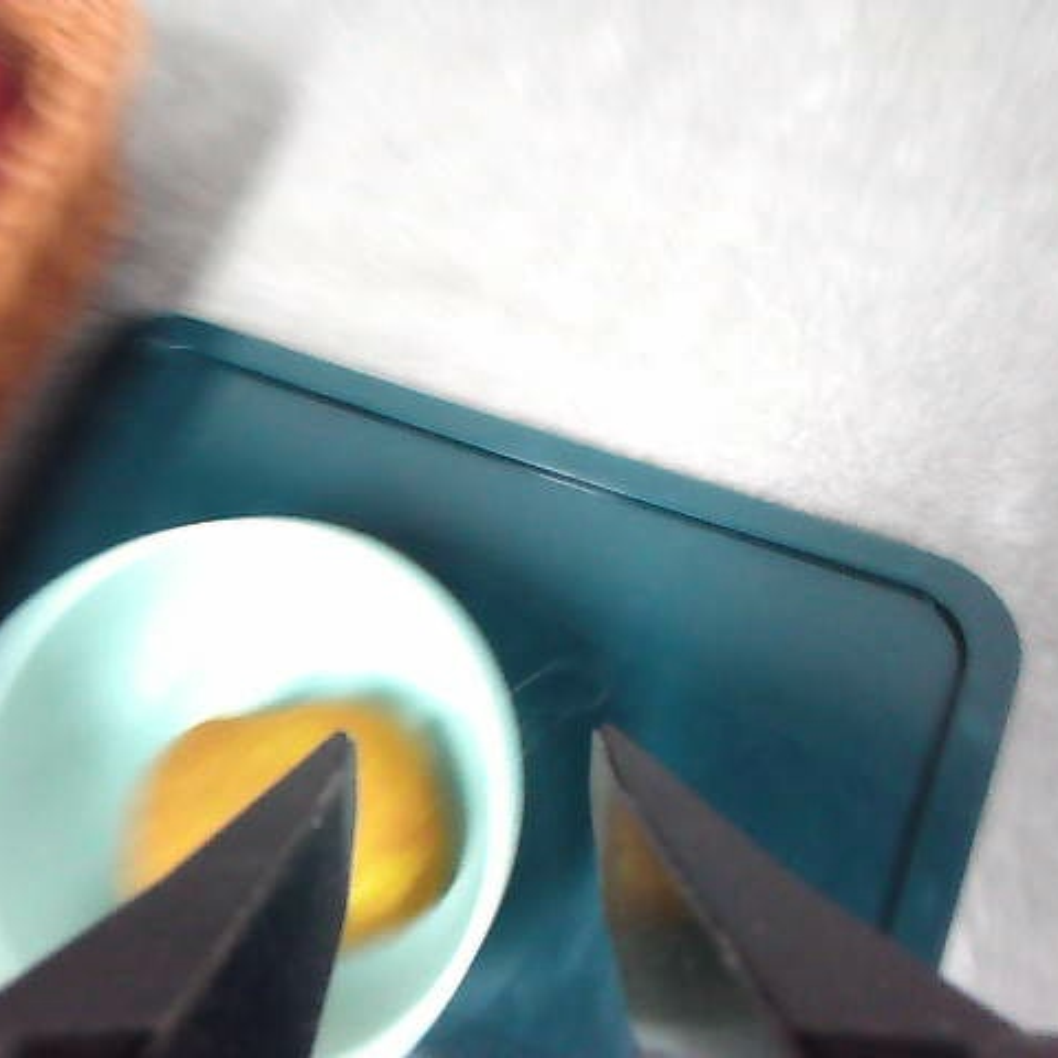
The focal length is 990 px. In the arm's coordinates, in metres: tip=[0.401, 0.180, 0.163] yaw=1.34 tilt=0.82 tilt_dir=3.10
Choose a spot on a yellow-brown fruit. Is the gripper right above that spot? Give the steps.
Yellow-brown fruit: at (402, 818)
Spot straight below the gripper: (575, 871)
Offset right in the image: about -0.034 m
Offset up in the image: about 0.008 m
Image right, in the arm's axes = (cos(yaw), sin(yaw)) = (cos(1.34), sin(1.34)) = (0.229, 0.973)
Image up, in the arm's axes = (-sin(yaw), cos(yaw)) = (-0.973, 0.229)
Move = offset right * image right + offset up * image up = -0.034 * (0.229, 0.973) + 0.008 * (-0.973, 0.229) = (-0.016, -0.031) m
New position = tip + move = (0.401, 0.180) + (-0.016, -0.031) = (0.385, 0.149) m
Distance to move = sqrt((-0.016)^2 + (-0.031)^2) = 0.035 m
Lined up (within 0.02 m)? 0.035 >= 0.02, so no
